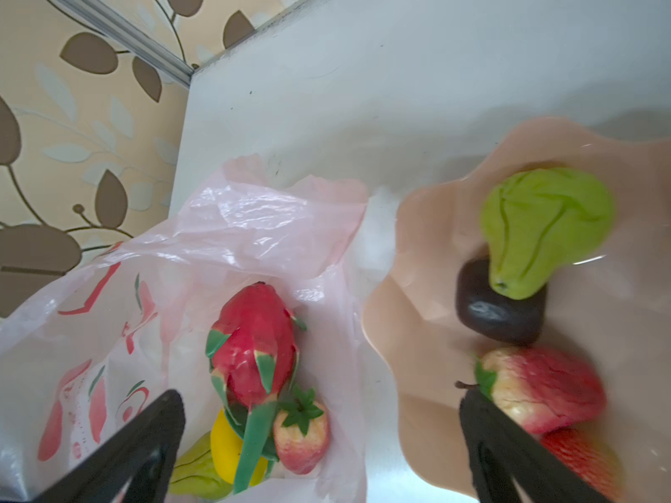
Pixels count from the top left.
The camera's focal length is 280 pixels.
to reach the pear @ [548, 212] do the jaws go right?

yes

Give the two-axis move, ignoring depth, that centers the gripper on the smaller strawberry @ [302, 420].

Slide 0.6 inches to the left and 7.1 inches down.

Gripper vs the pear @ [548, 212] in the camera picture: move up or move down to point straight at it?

Shift up.

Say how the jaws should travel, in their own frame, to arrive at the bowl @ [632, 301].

In the end effector's own frame, reaching the bowl @ [632, 301] takes a move of 8.4 inches to the right, 1.2 inches down and 3.5 inches forward.

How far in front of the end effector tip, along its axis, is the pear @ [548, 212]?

I'd say 3.6 inches.

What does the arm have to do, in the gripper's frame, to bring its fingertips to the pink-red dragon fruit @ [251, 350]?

The TCP reaches the pink-red dragon fruit @ [251, 350] after a tool-frame translation of 2.5 inches to the left, 5.0 inches down and 5.7 inches forward.

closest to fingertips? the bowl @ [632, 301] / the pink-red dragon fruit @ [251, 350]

My pick is the pink-red dragon fruit.

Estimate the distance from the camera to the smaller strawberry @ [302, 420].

About 10.8 inches from the camera.

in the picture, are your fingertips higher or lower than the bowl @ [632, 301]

The fingertips are lower in the picture.

